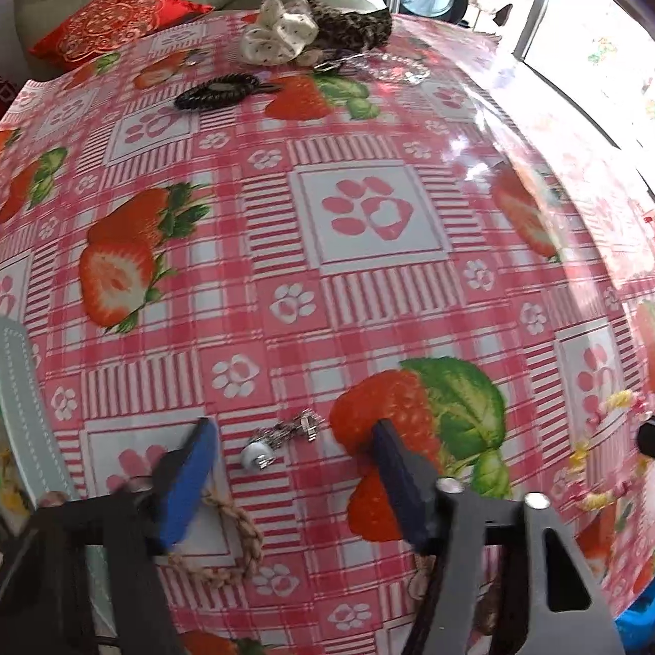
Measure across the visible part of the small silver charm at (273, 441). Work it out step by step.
Physical size ≈ 3.7 cm
Opposite edges: (240, 460), (319, 415)
Size in pixels = sqrt((319 - 240)^2 + (460 - 415)^2) = 91 px
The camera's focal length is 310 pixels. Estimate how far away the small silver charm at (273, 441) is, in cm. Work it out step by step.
Depth = focal length * physical size / size in pixels = 310 * 3.7 / 91 = 12.6 cm
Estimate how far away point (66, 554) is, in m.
0.045
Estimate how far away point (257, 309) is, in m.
0.137
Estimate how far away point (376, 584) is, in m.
0.105
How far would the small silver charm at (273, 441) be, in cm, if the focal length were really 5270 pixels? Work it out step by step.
Depth = focal length * physical size / size in pixels = 5270 * 3.7 / 91 = 214.3 cm
